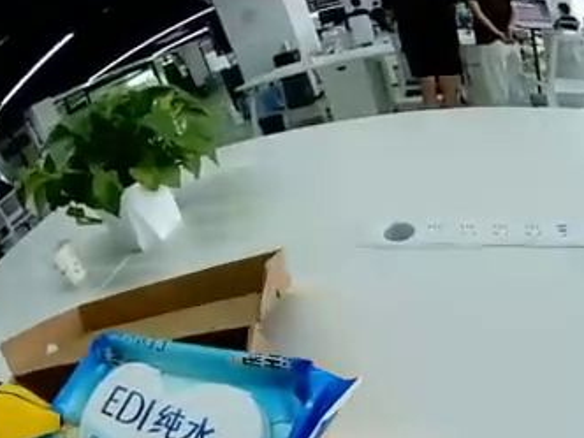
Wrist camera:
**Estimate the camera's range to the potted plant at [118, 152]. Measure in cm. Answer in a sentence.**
Relative to the camera, the potted plant at [118, 152] sits at a depth of 56.1 cm.

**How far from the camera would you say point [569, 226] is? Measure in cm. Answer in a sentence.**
The estimated depth of point [569, 226] from the camera is 36.7 cm.

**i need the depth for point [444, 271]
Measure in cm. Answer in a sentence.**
The distance from the camera to point [444, 271] comes out to 37.0 cm.

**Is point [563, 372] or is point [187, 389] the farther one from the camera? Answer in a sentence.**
Of point [563, 372] and point [187, 389], the one sitting further away is point [563, 372].

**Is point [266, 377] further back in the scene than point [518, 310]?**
no

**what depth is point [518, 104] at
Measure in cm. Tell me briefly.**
Point [518, 104] is at a depth of 224.5 cm.

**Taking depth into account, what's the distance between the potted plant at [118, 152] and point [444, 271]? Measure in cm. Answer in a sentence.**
Taking depth into account, the potted plant at [118, 152] and point [444, 271] are 51.0 cm apart.

